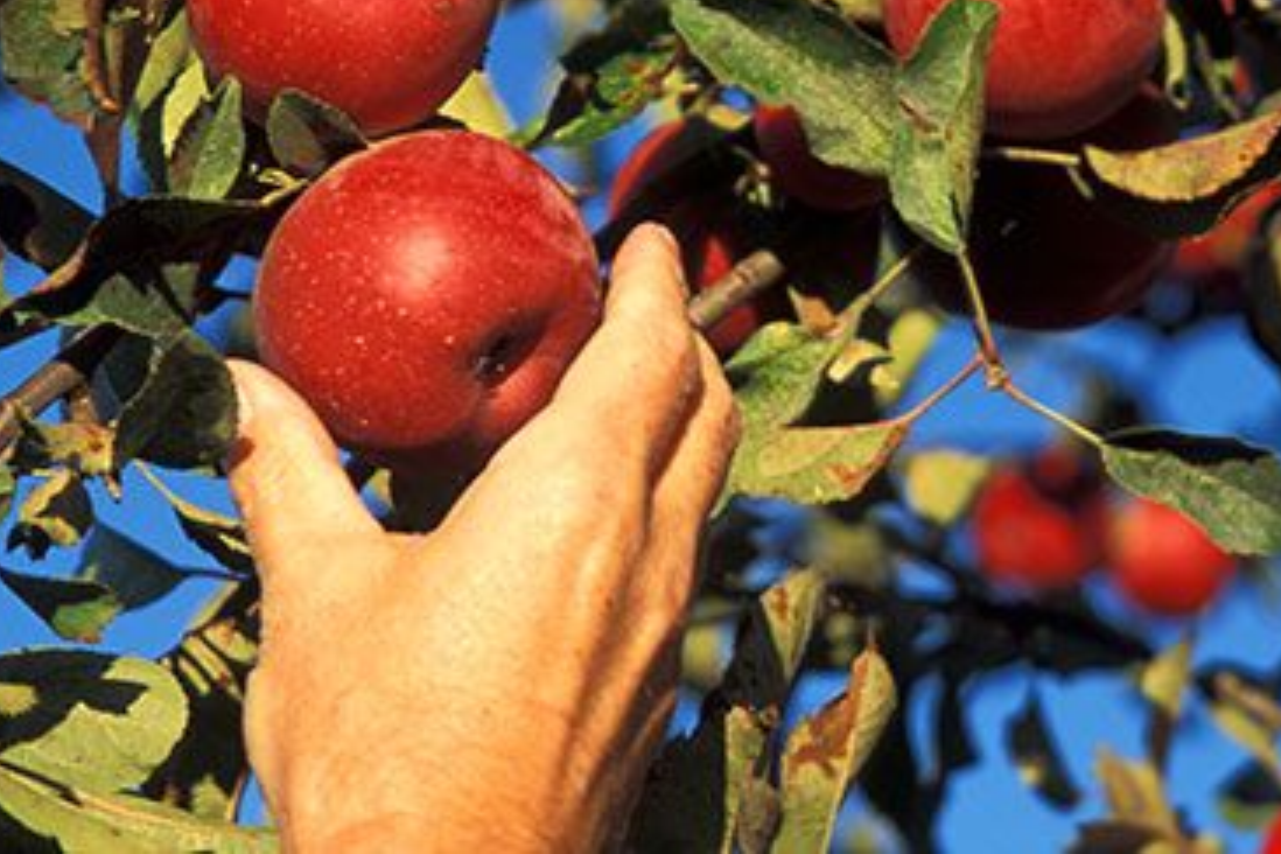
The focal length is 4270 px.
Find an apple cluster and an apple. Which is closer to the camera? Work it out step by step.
Apple cluster: at (1090, 537), depth: about 180.1 cm
Apple: at (428, 299), depth: about 94.0 cm
Comparison: 94.0 < 180.1
Answer: apple
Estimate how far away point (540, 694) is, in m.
0.902
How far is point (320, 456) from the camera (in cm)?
92.9
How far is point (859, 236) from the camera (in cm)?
108.7
